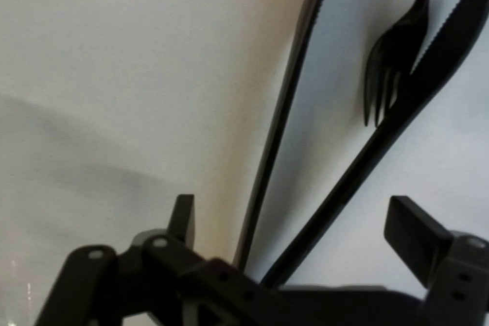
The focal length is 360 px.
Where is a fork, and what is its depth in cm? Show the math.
Pixel: (398, 48)
Opposite edges: (370, 50), (413, 66)
Size in pixels = sqrt((413 - 370)^2 + (66 - 50)^2) = 46 px
Physical size ≈ 2.4 cm
Distance from the camera = focal length * physical size / size in pixels = 360 * 2.4 / 46 = 18.8 cm
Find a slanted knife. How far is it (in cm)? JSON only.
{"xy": [352, 182], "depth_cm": 19.6}
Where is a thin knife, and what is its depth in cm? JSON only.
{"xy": [274, 141], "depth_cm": 18.6}
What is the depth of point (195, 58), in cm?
17.1
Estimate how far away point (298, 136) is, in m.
0.188
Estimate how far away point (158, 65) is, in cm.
17.0
